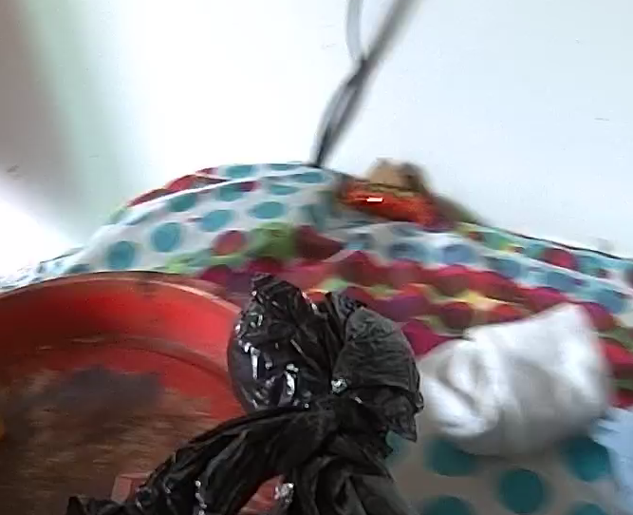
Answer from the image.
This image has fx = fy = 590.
**Question:** What's the depth to the black bag at pixel (329,456)?
A. 10.5 cm B. 6.8 cm
**Answer:** A

**Question:** What's the z-distance of the spot at (496,177) from the camera?
A. 26.2 cm B. 40.1 cm
**Answer:** B

**Question:** Does the spot at (337,308) appear closer to the camera than the spot at (553,45) in this picture?
A. No B. Yes
**Answer:** B

**Question:** How far back from the lens is the spot at (377,69)?
A. 10.8 cm B. 40.8 cm C. 21.0 cm
**Answer:** B

**Question:** I want to know how far the spot at (503,45) is from the camera.
A. 21.6 cm B. 35.3 cm
**Answer:** B

